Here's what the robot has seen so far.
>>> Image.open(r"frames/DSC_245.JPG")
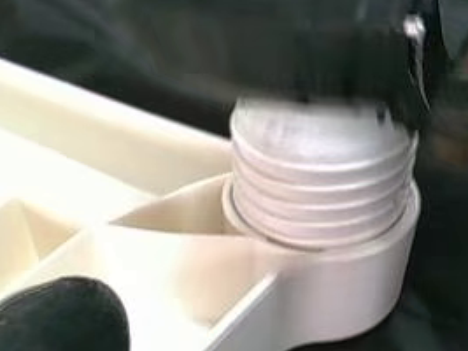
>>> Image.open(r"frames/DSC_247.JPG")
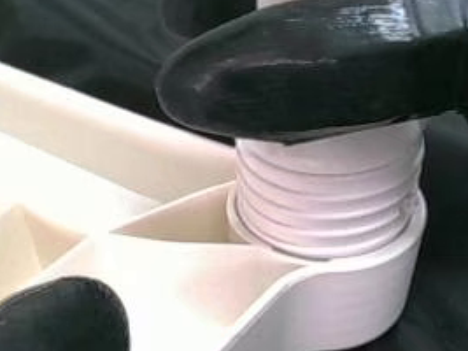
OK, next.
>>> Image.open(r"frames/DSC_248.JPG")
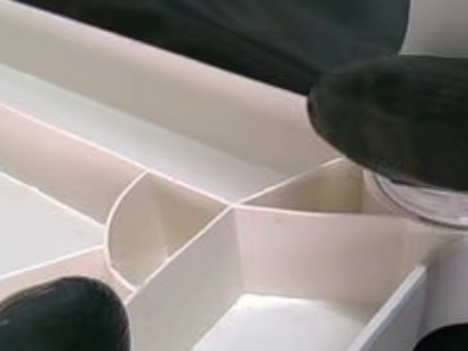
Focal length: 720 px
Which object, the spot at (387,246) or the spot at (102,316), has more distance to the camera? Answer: the spot at (387,246)
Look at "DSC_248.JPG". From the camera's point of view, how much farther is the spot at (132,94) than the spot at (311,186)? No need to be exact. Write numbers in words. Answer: three inches
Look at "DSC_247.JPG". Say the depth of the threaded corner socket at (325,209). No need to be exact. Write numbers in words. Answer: eight inches
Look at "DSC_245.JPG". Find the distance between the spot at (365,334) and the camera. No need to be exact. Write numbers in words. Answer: nine inches
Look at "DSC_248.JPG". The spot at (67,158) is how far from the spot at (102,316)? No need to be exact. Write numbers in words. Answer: six inches
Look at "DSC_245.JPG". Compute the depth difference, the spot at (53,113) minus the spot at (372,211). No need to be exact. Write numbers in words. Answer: three inches
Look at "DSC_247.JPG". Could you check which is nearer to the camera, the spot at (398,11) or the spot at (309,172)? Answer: the spot at (398,11)
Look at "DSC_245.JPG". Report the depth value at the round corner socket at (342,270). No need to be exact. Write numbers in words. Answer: eight inches
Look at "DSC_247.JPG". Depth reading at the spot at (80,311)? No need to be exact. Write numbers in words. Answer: three inches
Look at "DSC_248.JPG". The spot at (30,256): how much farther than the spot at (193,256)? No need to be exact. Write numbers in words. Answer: two inches
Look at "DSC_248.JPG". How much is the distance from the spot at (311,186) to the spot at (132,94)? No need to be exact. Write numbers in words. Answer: four inches
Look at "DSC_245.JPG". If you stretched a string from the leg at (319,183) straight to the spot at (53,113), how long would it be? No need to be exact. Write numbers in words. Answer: five inches
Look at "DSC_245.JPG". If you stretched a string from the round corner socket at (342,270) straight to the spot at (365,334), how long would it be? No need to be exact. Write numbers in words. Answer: two inches
